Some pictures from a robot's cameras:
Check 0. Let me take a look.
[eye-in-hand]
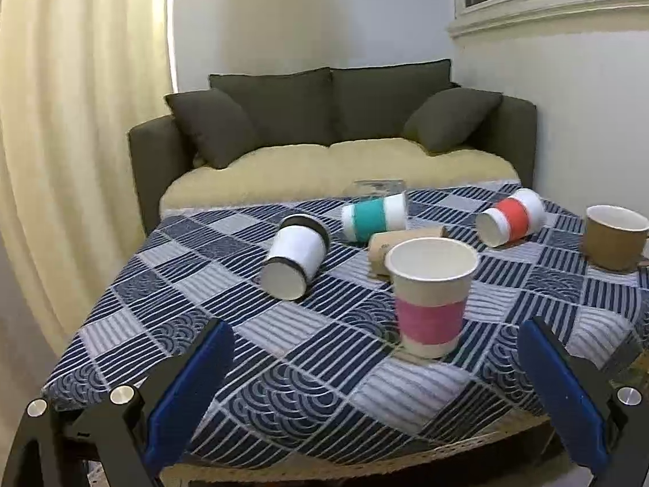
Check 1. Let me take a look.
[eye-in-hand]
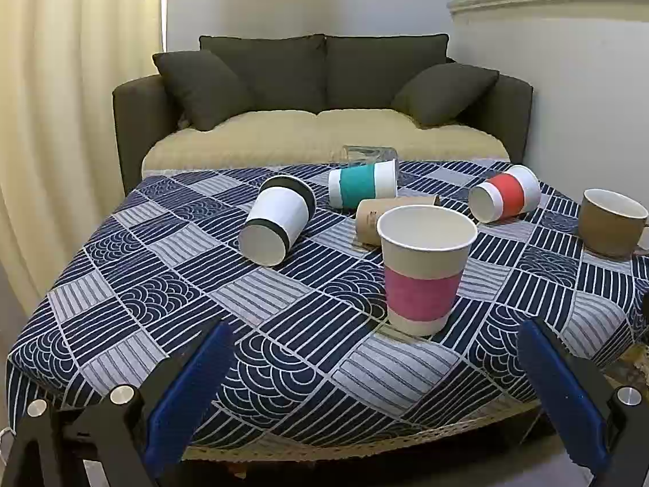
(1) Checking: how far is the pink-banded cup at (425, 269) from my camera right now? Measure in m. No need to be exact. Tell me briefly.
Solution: Somewhere near 0.24 meters.
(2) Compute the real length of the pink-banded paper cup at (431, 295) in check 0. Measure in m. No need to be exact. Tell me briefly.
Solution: Around 0.11 meters long.
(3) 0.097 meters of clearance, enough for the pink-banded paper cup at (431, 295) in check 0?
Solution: yes
